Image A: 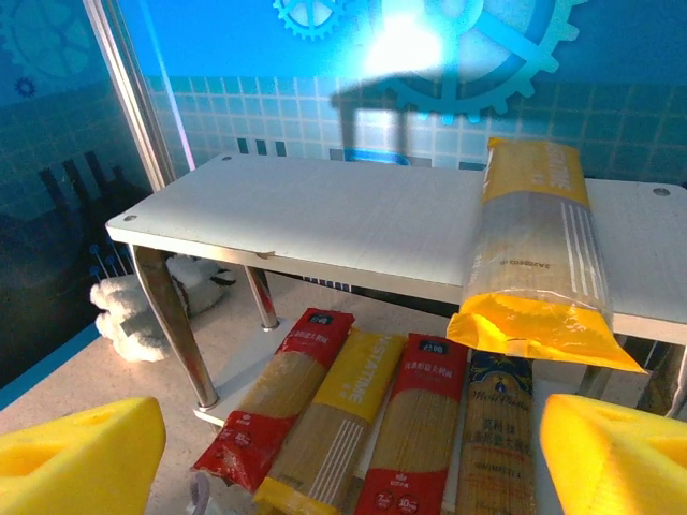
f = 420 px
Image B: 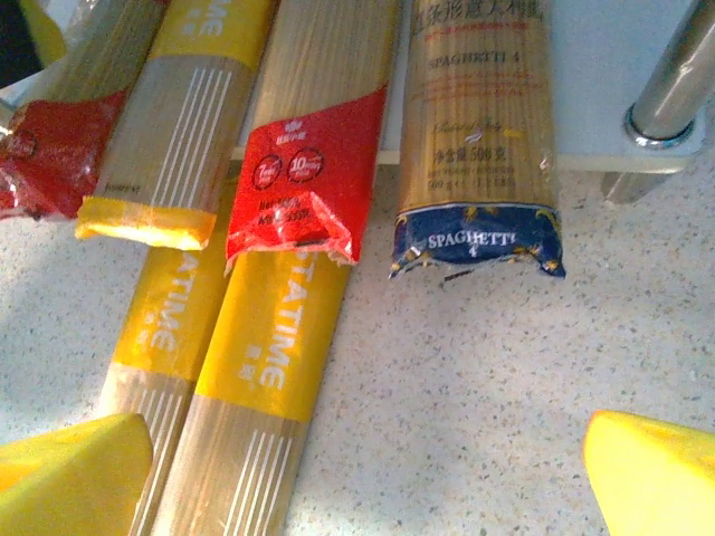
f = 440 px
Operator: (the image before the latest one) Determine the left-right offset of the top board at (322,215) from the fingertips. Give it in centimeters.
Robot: It comes to 2.3cm to the left.
